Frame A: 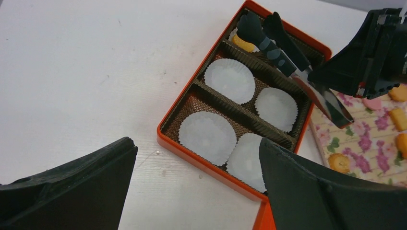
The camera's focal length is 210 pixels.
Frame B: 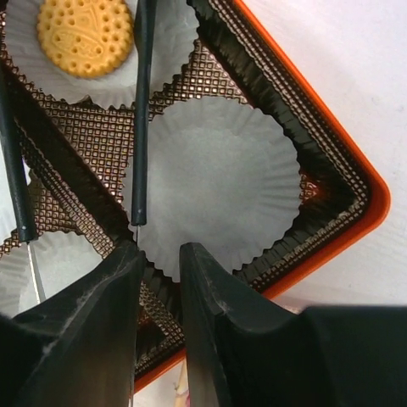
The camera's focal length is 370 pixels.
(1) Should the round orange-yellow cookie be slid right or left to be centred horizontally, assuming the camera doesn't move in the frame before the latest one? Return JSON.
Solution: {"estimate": "left"}
